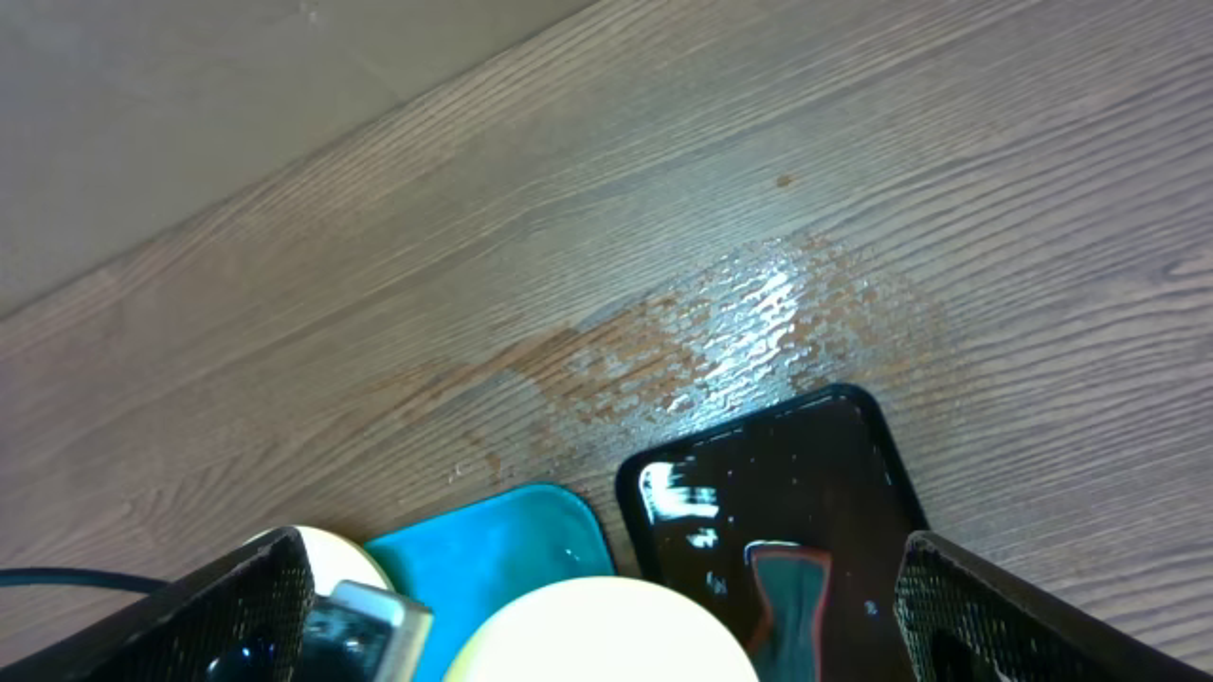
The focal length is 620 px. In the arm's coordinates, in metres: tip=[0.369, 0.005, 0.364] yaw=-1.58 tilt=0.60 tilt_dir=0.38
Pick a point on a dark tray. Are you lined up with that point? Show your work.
Dark tray: pixel (853, 476)
Spot straight below the gripper: (730, 443)
Offset right in the image ≈ 0.083 m
Offset up in the image ≈ -0.021 m
Image right, in the arm's axes = (cos(yaw), sin(yaw)) = (cos(-1.58), sin(-1.58)) = (-0.009, -1.000)
Image up, in the arm's axes = (-sin(yaw), cos(yaw)) = (1.000, -0.009)
Move = offset right × image right + offset up × image up = 0.083 × (-0.009, -1.000) + (-0.021) × (1.000, -0.009) = (-0.022, -0.083) m
New position = tip + move = (0.369, 0.005) + (-0.022, -0.083) = (0.347, -0.078) m
Length of the move = √((-0.022)² + (-0.083)²) = 0.086 m
Lined up (within 0.02 m)? 0.086 ≥ 0.02, so no
